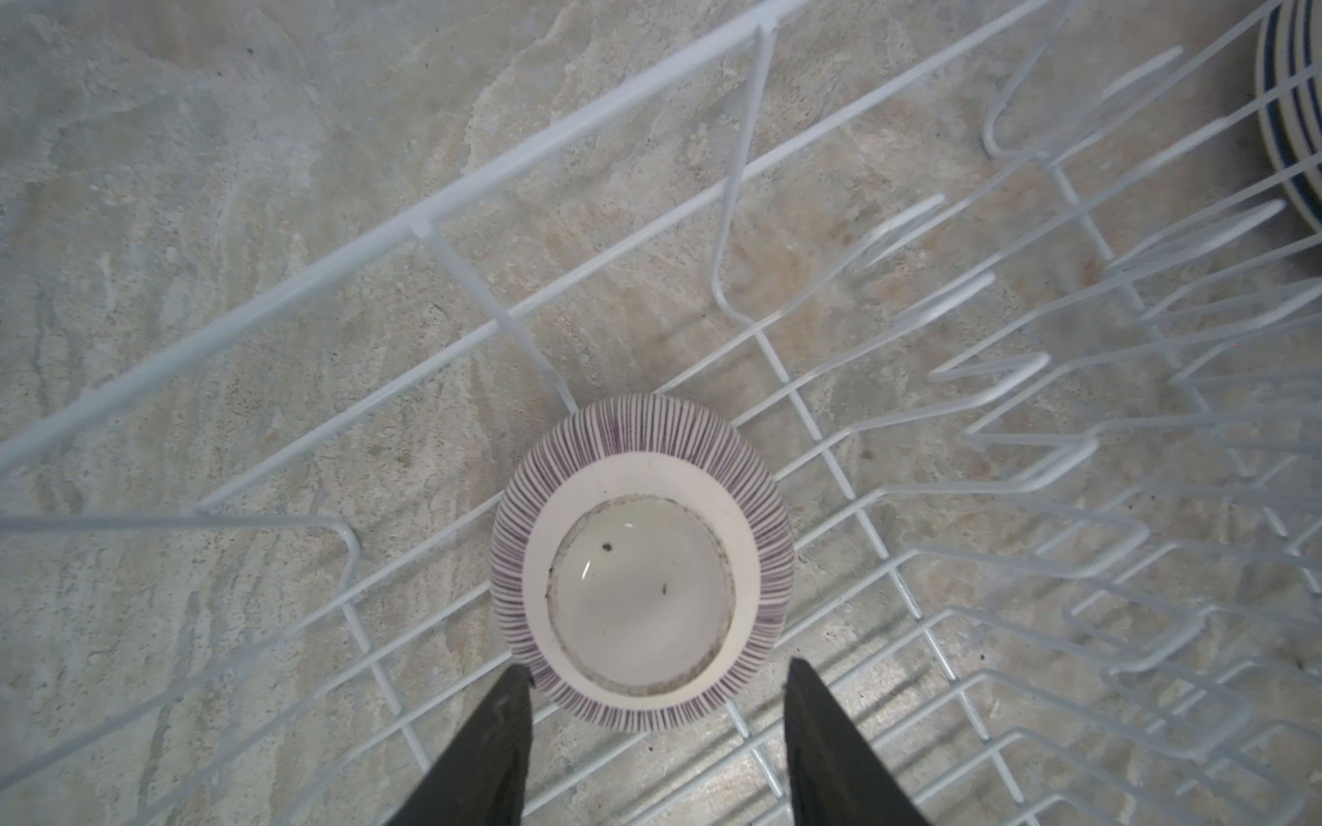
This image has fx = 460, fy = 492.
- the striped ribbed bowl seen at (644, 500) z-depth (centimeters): 12.1
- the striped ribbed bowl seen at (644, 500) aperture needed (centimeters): 8.4
